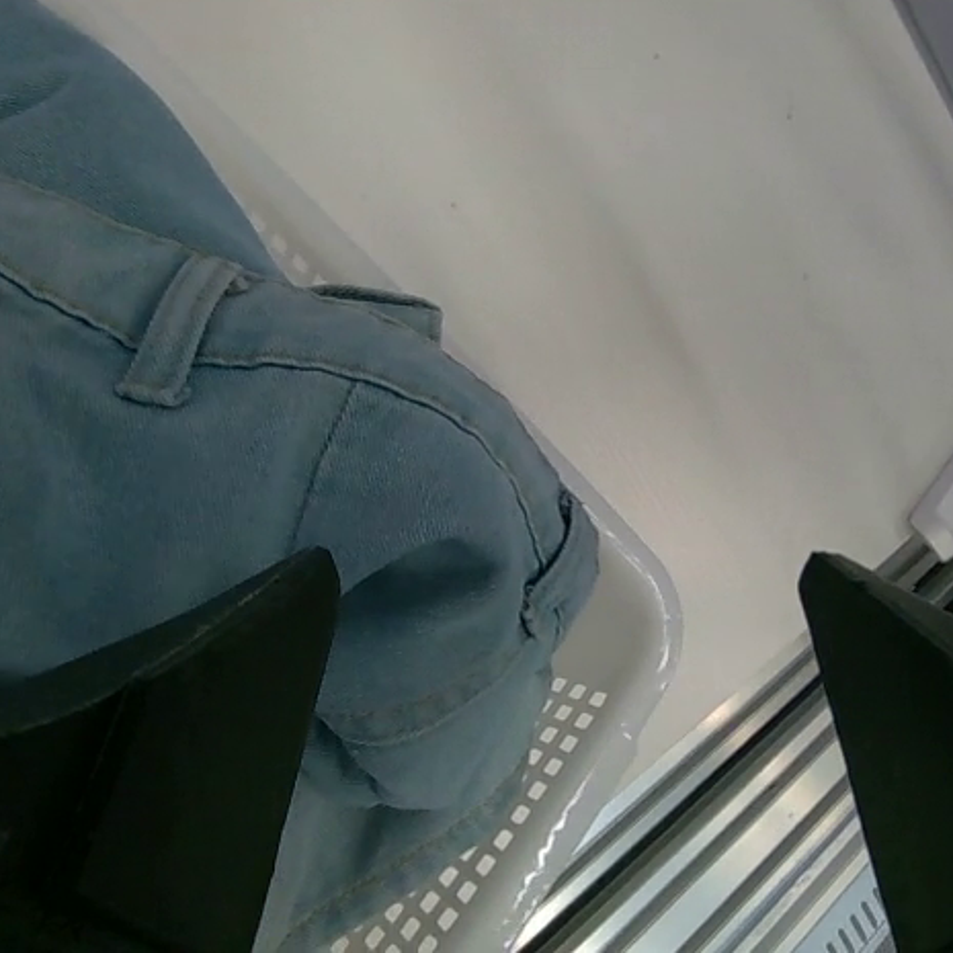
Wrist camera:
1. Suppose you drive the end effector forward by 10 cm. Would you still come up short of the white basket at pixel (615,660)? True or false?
false
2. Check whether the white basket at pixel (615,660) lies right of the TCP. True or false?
true
